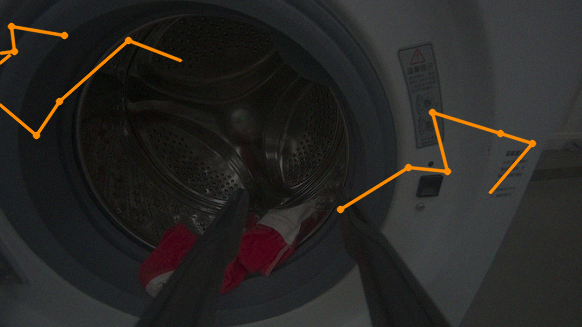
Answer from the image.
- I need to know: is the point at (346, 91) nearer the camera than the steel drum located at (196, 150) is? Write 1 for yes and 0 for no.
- 1
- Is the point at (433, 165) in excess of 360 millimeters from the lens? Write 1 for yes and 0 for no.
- 0
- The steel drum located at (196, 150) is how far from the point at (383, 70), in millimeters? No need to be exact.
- 433 millimeters
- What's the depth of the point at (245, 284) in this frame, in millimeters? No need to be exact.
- 271 millimeters
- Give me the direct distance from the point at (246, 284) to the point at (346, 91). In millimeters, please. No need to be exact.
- 249 millimeters
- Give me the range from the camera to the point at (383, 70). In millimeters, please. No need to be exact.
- 158 millimeters
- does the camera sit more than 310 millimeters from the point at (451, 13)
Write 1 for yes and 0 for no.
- 0
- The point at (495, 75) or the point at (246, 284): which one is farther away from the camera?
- the point at (246, 284)
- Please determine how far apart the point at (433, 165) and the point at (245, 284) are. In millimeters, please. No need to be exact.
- 245 millimeters
